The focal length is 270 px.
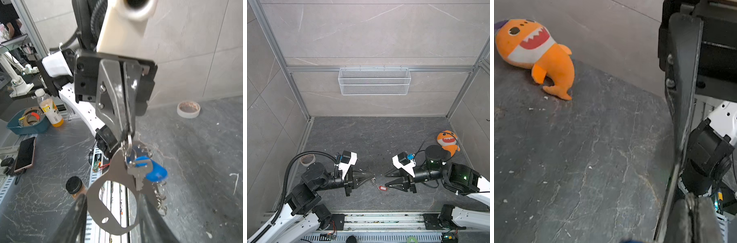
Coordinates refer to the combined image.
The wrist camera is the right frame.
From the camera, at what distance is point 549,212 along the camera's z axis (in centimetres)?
51.0

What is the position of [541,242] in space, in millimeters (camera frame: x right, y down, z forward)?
(-93, 154, 478)

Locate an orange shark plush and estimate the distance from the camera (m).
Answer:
(533, 52), 0.703 m

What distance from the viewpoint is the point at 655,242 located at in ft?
1.615

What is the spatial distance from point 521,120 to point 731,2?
54.1 centimetres

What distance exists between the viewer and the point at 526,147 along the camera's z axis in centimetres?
59.0

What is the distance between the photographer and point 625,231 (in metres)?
0.508

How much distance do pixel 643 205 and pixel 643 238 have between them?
55 mm

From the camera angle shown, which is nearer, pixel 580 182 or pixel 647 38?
pixel 580 182

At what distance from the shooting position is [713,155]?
0.476 m

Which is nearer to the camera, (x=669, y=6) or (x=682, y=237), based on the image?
(x=682, y=237)

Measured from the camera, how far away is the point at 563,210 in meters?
0.517

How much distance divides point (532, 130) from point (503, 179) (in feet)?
0.360

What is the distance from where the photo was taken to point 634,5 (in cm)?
74.8

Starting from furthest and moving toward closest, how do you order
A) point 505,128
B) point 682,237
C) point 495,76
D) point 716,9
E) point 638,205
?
1. point 495,76
2. point 505,128
3. point 638,205
4. point 716,9
5. point 682,237

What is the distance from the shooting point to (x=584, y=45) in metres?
0.878

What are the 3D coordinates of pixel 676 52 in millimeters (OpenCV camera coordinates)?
(34, -36, 148)

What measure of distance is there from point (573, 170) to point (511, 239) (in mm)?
134
